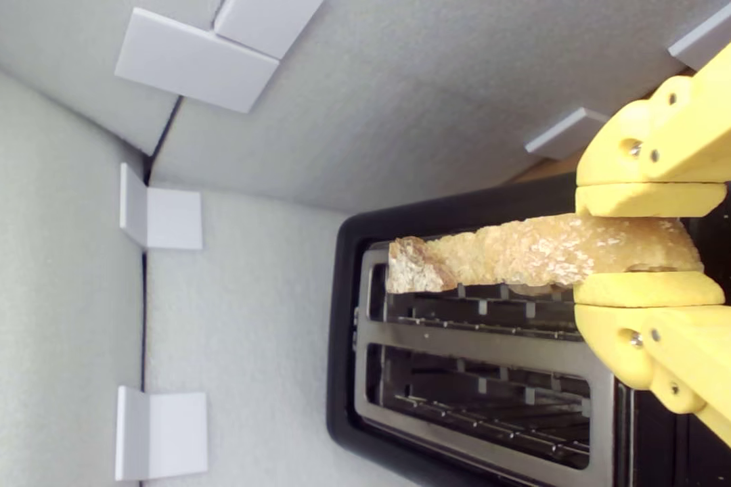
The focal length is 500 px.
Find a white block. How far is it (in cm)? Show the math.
Location: (177, 58)
Opposite edges: (124, 40), (265, 86)
Apparent size = sqrt((265 - 124)^2 + (86 - 40)^2) = 148 px
True size ≈ 11.8 cm
Depth = focal length * true size / apparent size = 500 * 11.8 / 148 = 39.9 cm
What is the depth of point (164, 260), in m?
0.530
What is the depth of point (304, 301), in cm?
59.7
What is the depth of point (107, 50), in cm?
40.3
